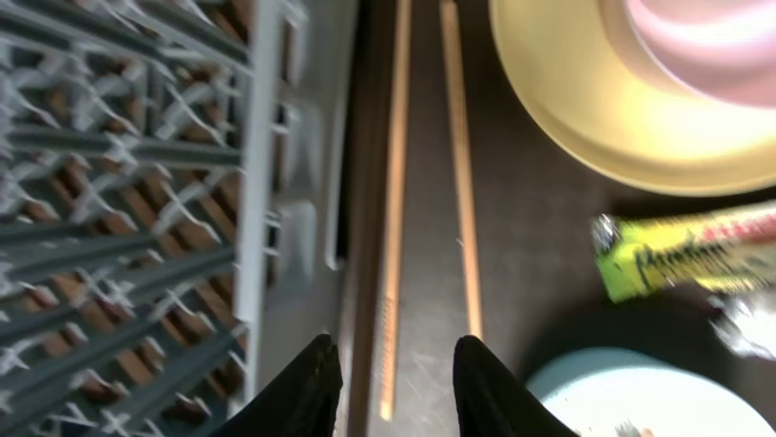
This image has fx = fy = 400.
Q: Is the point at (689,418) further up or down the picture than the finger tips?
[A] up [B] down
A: B
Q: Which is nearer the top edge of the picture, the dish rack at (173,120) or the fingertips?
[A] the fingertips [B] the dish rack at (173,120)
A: B
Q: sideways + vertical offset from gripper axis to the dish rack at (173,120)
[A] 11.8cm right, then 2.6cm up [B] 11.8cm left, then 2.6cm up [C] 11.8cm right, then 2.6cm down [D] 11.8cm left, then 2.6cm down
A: B
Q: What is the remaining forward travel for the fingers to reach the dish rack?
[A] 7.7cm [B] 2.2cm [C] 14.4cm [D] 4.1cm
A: C
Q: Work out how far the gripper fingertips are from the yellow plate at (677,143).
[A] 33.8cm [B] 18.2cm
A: B
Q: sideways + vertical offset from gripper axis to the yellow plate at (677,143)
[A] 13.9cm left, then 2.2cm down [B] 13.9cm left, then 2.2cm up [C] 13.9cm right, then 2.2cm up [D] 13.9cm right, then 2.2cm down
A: C
